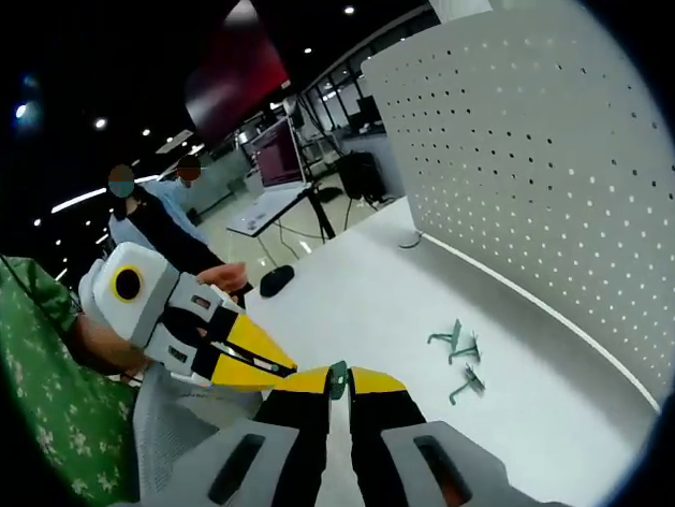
What is the direct line distance between the spot at (444, 215) and the white table located at (368, 308)? Use millimetres. Answer in JSON.

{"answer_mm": 211}

What is the depth value of the white table located at (368, 308)? Use millimetres. Answer in JSON.

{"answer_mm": 373}

Verify: the spot at (155, 173) has smaller depth from the camera than the dark mouse located at (277, 279). Answer in JSON.

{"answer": false}

Tell me how far into the scene the spot at (243, 216) sits, measured from the camera. Use millimetres. Answer in JSON.

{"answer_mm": 822}

Work out how far the spot at (444, 215) is from the camera's viewpoint. Use millimetres. Answer in JSON.

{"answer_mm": 363}

So how far away from us is the spot at (427, 388) in this picture? Use millimetres. Answer in JSON.

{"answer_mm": 226}

I'm trying to figure out if the spot at (203, 218) or the spot at (501, 100) is closer to the camera. Which? Answer in JSON.

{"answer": "spot at (501, 100)"}

